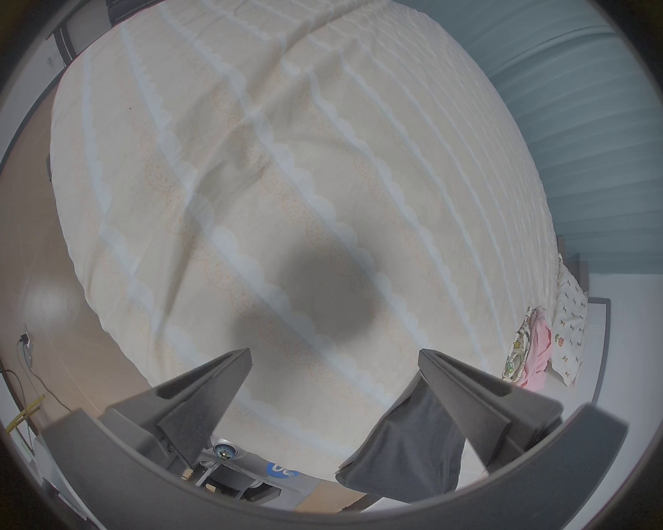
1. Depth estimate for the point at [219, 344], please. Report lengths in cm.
roughly 11.6 centimeters
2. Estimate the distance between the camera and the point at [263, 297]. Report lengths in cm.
roughly 12.9 centimeters
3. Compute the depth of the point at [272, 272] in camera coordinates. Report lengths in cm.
roughly 13.2 centimeters
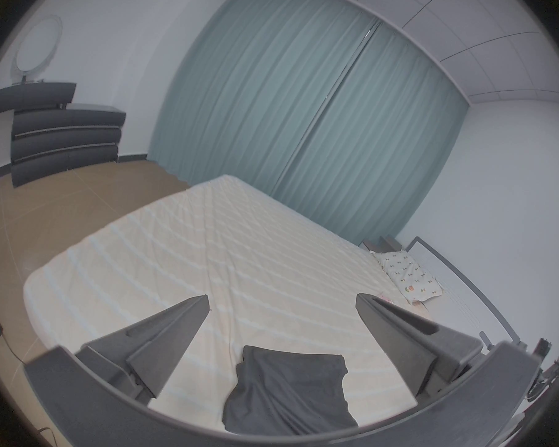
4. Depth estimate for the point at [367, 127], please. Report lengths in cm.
roughly 136.2 centimeters
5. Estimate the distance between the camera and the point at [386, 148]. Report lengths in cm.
roughly 141.8 centimeters
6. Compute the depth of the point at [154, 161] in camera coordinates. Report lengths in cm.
roughly 165.8 centimeters
